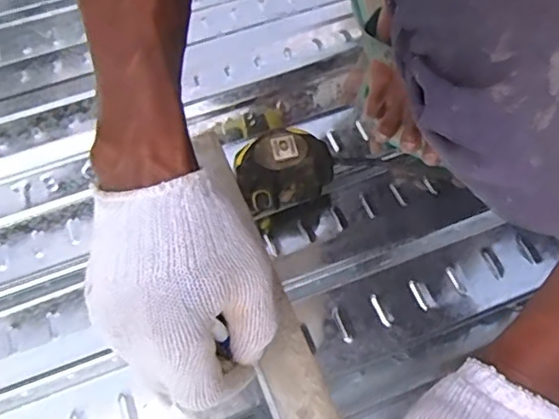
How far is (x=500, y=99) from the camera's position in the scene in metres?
0.208

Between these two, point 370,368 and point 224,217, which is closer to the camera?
point 224,217

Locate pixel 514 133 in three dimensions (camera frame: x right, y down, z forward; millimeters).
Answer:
(85, -28, 211)

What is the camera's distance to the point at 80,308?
0.528 meters

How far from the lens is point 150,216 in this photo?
11.93 inches

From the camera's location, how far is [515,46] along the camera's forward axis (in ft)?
0.675

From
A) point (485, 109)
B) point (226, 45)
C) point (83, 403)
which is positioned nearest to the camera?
point (485, 109)

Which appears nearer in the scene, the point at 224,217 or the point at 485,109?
the point at 485,109

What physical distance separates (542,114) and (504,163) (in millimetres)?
25

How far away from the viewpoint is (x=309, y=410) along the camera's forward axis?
358 mm

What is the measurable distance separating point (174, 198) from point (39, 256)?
29.4 centimetres

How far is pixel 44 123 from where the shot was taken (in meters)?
0.563

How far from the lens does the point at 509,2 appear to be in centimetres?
21.3

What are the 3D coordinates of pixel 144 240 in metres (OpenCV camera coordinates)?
(-0.069, 0.015, 0.303)

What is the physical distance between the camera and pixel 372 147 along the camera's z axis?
0.610 meters

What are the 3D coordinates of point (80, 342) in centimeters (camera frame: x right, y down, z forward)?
(-15.0, 10.0, 45.1)

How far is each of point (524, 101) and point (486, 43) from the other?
0.032m

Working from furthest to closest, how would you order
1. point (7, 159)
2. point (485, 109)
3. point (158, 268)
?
1. point (7, 159)
2. point (158, 268)
3. point (485, 109)

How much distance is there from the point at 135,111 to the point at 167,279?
3.60 inches

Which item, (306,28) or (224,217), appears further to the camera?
(306,28)

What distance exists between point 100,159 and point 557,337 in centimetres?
27.0

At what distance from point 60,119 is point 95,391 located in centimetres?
26.5

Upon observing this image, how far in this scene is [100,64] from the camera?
329mm
